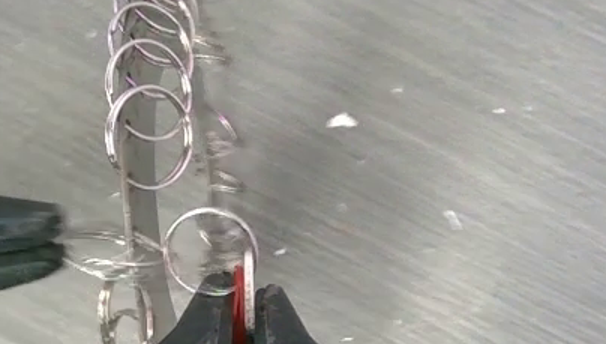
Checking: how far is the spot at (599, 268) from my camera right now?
11.4 in
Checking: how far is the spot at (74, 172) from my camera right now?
11.3 in
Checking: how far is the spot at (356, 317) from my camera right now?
11.4 in
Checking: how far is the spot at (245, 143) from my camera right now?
11.3 in
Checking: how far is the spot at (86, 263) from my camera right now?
11.3 in
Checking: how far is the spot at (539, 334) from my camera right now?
11.4 in
